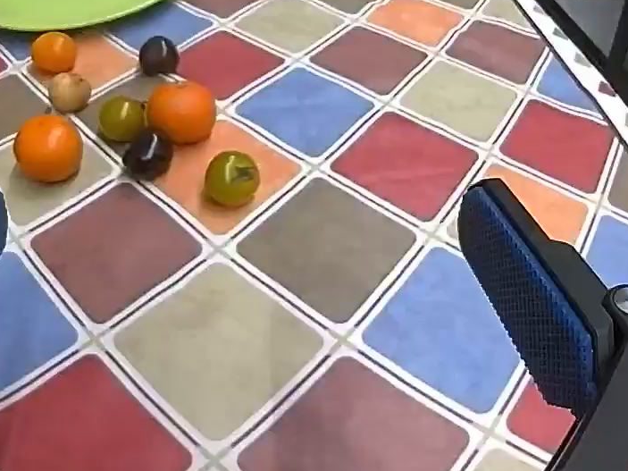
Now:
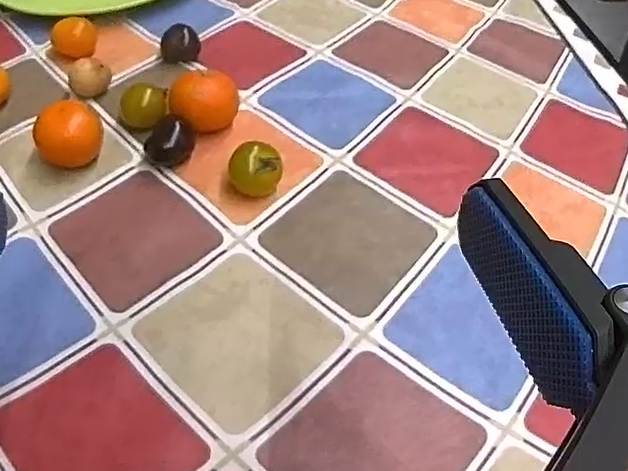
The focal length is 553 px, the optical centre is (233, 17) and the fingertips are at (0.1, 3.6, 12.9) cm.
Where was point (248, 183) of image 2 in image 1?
[225, 193]
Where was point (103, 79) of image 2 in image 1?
[82, 93]
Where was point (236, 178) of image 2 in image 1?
[213, 188]
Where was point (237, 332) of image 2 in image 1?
[217, 339]
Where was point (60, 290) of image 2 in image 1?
[43, 301]
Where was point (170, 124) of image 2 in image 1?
[148, 136]
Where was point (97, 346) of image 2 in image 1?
[80, 356]
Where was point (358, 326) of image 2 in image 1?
[337, 332]
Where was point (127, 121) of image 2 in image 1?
[106, 135]
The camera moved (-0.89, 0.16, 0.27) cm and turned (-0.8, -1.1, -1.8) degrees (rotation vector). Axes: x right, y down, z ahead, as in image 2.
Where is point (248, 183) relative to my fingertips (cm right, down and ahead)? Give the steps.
In image 1: (225, 193)
Lens distortion: small
Without the rotation = (225, 193) rotated by (0.8, 1.1, 1.8) degrees = (230, 184)
Parallax in x = 230 − 248 = -18 px
Pixels from centre = 230 − 233 = -3 px
Depth = (focal length × move right − pixels from centre × move ahead) ÷ parallax = (553 × (-0.89) − (-3) × 0.27) ÷ (-18) = (-492.17 − (-0.81)) ÷ (-18) = -491.36 ÷ (-18) = 27.3 cm
Right of the camera ≈ 0.7 cm
Down from the camera ≈ 8.5 cm
Offset = (right, down, depth) − fingertips = (0.7, 8.5, 27.3) − (0.1, 3.6, 12.9) = (0.6, 4.9, 14.4) cm
Between the fingers? no
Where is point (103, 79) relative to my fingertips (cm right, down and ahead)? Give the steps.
In image 1: (82, 93)
Lens distortion: too large to triangulate
Depth by eye ≈ 34.8 cm
Right of the camera ≈ -8.4 cm
Down from the camera ≈ 4.0 cm
Offset = (right, down, depth) − fingertips = (-8.4, 4.0, 34.8) − (0.1, 3.6, 12.9) = (-8.5, 0.4, 21.9) cm
Between the fingers? no
